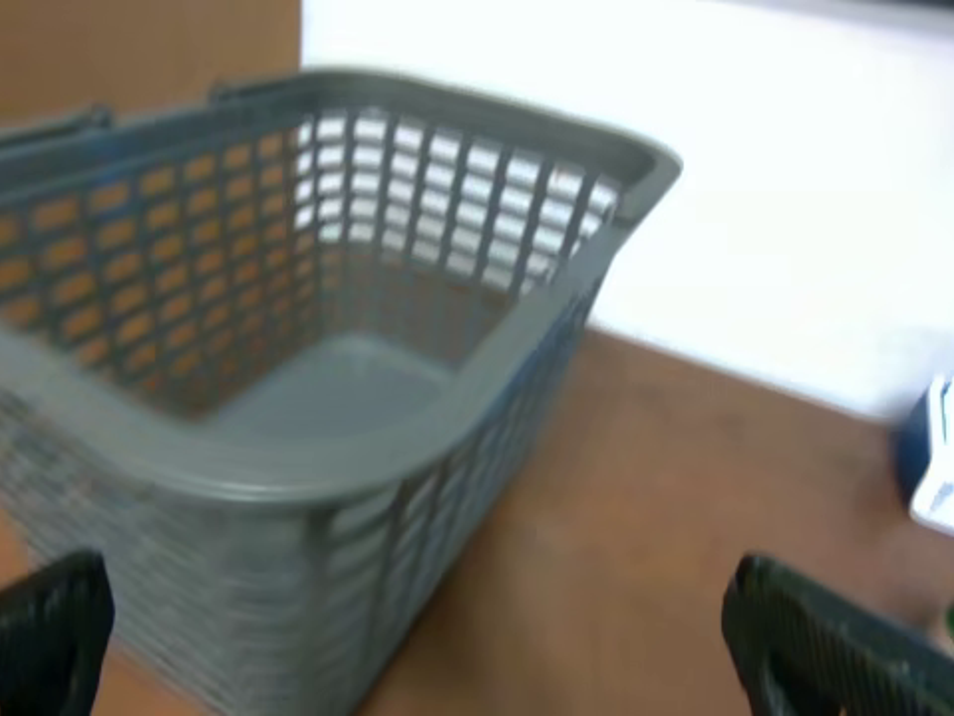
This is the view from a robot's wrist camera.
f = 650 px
### How far into the scene is the basket at (235, 299), counting from the camera? A rough figure will do. Use a full sentence.
The picture puts the basket at (235, 299) at a depth of 0.51 meters.

### Which direction, left or right, aligns the end effector with the basket at (235, 299)? Use a full sentence.
The lateral correction needed for the basket at (235, 299) is to the left.

